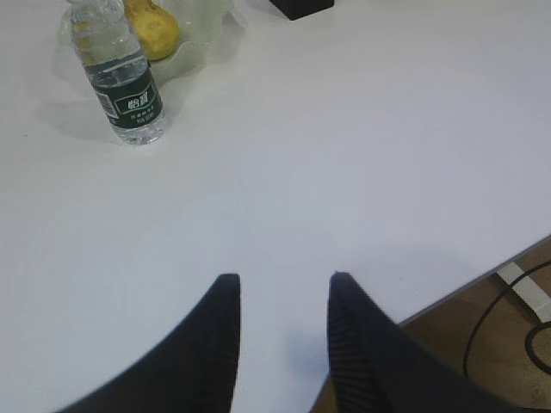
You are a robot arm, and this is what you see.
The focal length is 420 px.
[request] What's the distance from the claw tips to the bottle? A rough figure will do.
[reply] Roughly 34 cm.
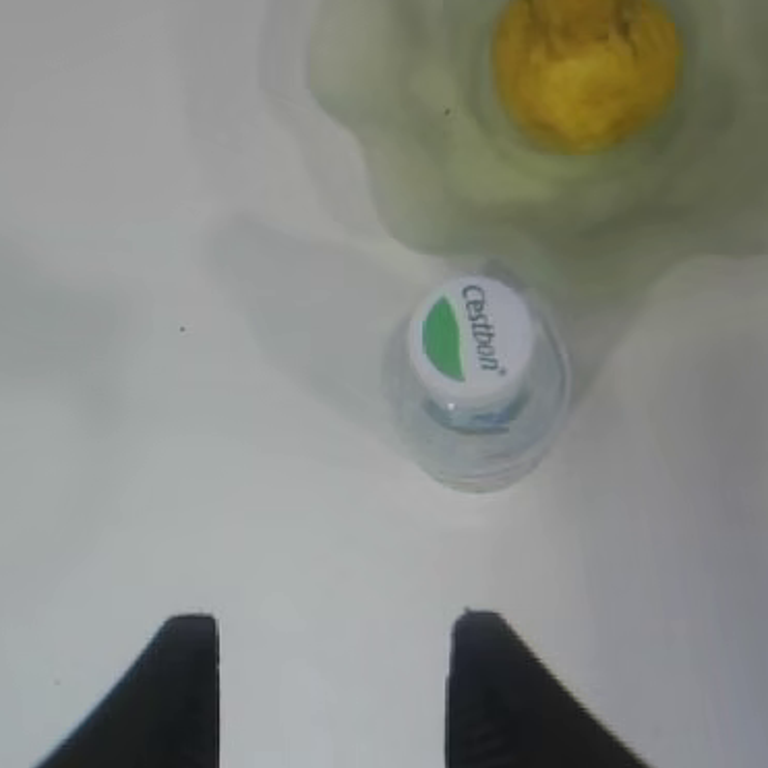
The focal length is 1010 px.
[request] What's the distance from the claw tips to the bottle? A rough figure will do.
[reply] Roughly 14 cm.
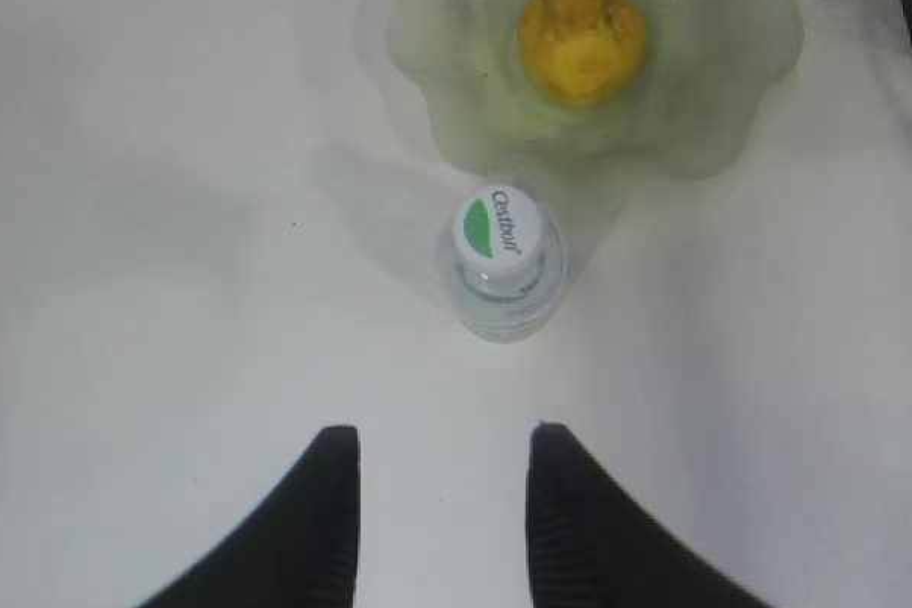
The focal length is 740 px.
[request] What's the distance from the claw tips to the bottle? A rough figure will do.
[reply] Roughly 15 cm.
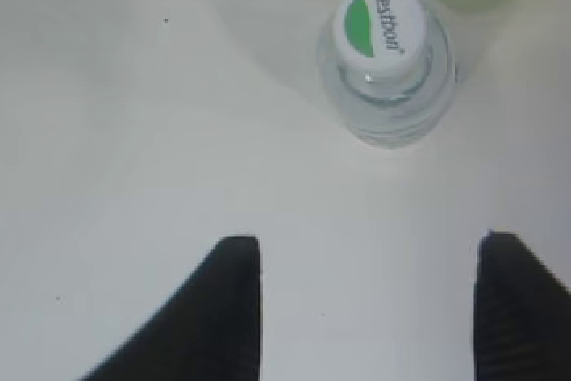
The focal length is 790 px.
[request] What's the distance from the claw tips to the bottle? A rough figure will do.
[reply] Roughly 15 cm.
